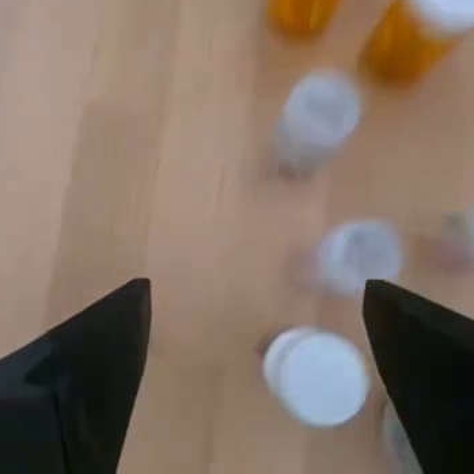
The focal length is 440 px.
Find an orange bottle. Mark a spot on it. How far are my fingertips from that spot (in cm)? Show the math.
Where the fingertips would meet: at (256, 305), depth ≈ 10.9 cm
Orange bottle: at (302, 4), depth ≈ 24.3 cm
Ahead = object depth - fingertip depth = 24.3 - 10.9 = 13.4 cm
Right of the fingertips ≈ 3.9 cm
Down from the fingertips ≈ -14.4 cm
Straight-line distance = √(ahead² + right² + down²) = √(13.4² + 3.9² + (-14.4)²) = 20.1 cm
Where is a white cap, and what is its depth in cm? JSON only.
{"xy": [455, 7], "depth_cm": 19.5}
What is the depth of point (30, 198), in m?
0.23
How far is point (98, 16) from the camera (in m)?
0.26
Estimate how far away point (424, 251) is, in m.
0.24
